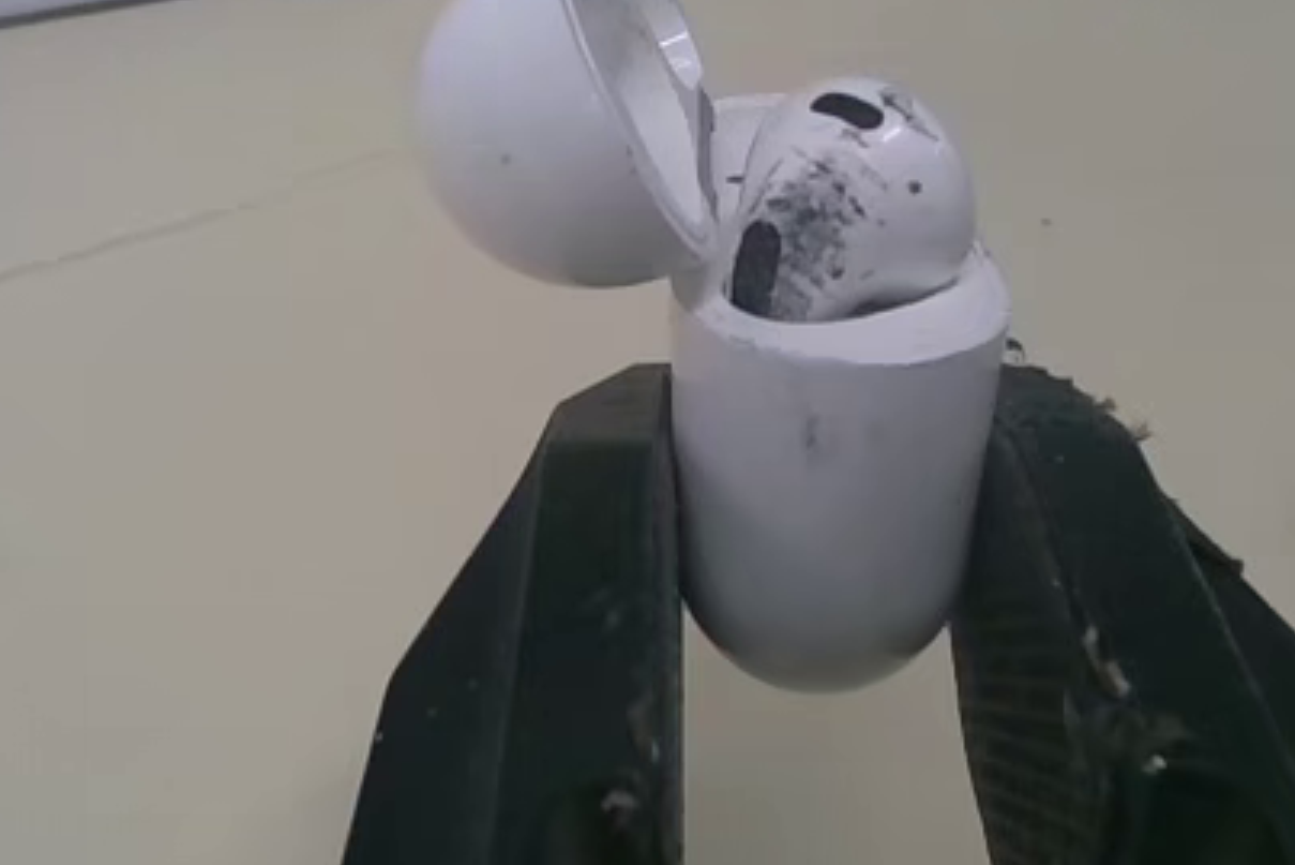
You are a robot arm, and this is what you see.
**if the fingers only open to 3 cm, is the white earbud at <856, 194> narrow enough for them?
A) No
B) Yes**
B

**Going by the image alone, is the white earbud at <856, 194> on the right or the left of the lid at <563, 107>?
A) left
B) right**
B

